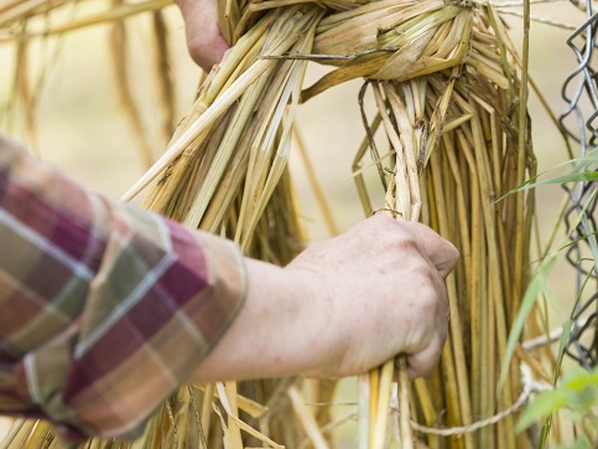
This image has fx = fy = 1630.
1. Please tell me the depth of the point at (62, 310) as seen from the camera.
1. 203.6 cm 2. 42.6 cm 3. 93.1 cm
3
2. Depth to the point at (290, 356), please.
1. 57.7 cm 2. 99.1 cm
2
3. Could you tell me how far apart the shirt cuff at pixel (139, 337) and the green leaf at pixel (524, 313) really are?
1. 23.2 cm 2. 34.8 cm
1
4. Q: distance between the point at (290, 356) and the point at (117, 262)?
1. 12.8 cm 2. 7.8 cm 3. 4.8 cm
1
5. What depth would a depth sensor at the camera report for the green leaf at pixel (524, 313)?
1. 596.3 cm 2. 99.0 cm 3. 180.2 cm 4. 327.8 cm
2
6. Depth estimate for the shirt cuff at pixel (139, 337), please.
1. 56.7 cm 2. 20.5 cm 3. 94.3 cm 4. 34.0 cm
3
